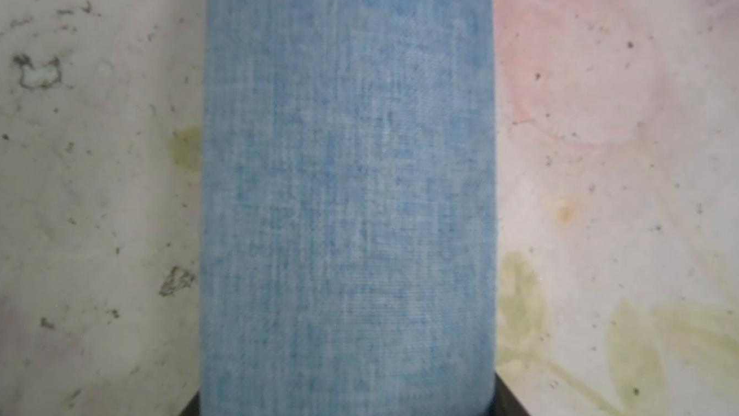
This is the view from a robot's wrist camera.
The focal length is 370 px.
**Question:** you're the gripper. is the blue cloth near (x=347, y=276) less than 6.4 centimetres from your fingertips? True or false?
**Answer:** True.

